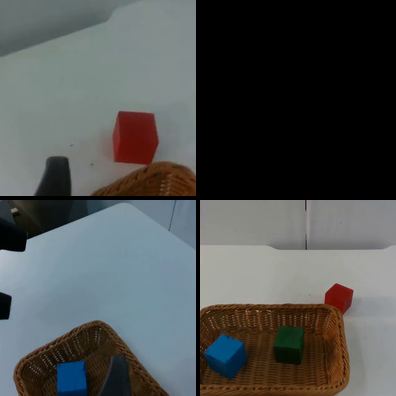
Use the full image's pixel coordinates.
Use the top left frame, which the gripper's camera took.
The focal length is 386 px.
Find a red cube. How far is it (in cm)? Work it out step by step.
Pixel: (135, 136)
Endpoints: (133, 163), (137, 112)
Span in pixels = sqrt((137 - 133)^2 + (163 - 112)^2) = 51 px
Real span ≈ 6.8 cm
Distance from the camera = focal length * real span / span in pixels = 386 * 6.8 / 51 = 51.5 cm
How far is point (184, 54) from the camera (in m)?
0.72
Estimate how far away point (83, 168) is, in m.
0.52
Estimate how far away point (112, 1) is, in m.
0.81
